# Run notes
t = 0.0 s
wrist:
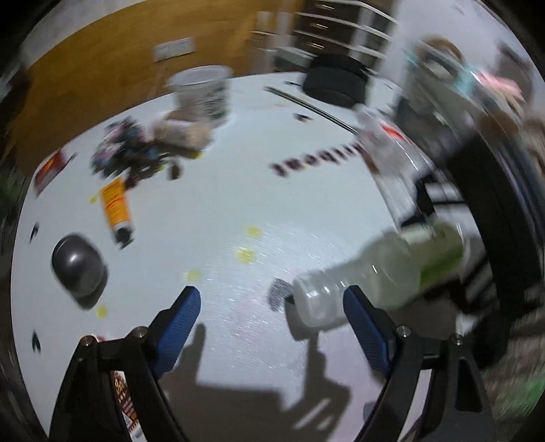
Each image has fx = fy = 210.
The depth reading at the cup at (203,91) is 22 cm.
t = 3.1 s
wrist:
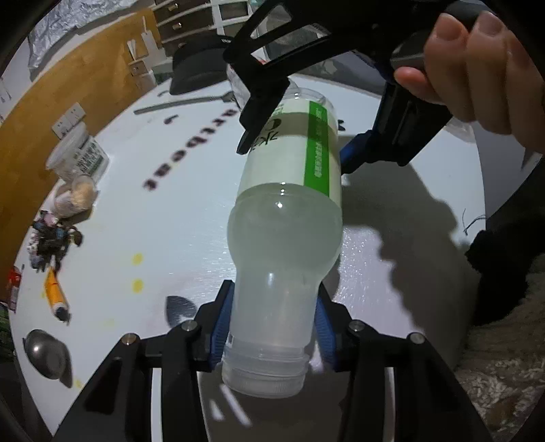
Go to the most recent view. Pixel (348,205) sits 17 cm from the camera.
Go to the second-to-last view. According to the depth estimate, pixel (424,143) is 31 cm from the camera.
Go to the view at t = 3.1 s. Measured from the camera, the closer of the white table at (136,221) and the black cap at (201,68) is the white table.
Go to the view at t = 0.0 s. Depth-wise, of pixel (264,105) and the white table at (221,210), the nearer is the white table at (221,210).
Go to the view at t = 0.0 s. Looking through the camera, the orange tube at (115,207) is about 18 cm away.
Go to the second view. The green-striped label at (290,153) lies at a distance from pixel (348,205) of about 8 cm.
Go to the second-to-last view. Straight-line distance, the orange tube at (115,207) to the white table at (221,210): 12 cm.
